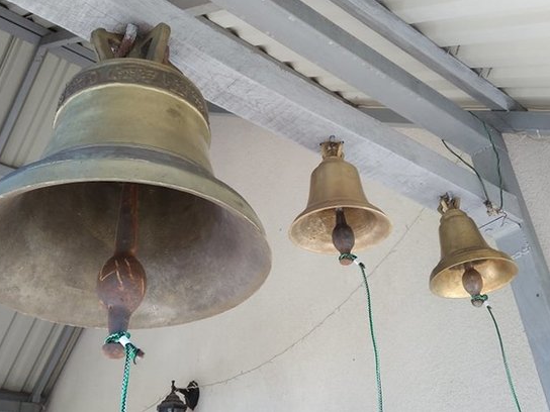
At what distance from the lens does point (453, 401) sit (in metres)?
2.14

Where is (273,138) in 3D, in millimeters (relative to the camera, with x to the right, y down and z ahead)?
(-10, -427, 3842)

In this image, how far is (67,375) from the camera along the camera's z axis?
18.1 ft

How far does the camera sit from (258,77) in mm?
1438

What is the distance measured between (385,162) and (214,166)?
9.12 ft

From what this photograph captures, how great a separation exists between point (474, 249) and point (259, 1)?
0.84m

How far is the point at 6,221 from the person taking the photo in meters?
1.10

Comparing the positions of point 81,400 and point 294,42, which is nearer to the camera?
point 294,42

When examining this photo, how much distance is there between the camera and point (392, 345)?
2464 mm

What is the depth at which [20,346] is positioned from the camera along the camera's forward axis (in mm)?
5497

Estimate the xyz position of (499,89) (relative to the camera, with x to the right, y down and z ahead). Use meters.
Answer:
(0.79, -0.41, 2.16)

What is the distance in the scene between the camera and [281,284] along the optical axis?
3223mm

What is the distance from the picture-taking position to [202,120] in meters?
1.14

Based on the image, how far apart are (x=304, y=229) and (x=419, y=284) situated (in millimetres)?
1018

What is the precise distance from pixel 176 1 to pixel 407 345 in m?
1.84

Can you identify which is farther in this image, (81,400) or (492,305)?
(81,400)

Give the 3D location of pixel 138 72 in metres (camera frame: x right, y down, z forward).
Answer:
(-0.24, -0.24, 1.07)

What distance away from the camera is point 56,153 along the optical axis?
0.90 m

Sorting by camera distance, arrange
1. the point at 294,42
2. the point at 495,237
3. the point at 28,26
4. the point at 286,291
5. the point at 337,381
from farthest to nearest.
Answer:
the point at 28,26, the point at 286,291, the point at 337,381, the point at 495,237, the point at 294,42

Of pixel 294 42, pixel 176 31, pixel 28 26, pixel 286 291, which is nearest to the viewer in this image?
pixel 176 31

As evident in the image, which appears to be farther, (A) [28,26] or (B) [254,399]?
(A) [28,26]

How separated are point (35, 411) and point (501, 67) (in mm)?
5290

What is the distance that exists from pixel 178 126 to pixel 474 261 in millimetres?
1043
